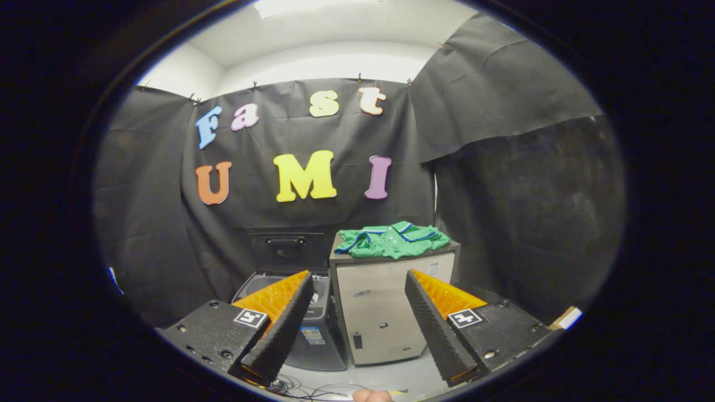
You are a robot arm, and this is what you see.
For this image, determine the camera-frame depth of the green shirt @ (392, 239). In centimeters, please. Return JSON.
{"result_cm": 54.5}
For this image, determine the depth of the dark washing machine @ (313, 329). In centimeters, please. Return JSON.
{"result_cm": 46.5}
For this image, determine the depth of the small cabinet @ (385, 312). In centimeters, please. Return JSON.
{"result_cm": 48.1}
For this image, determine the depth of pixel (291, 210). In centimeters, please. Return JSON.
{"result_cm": 100.2}
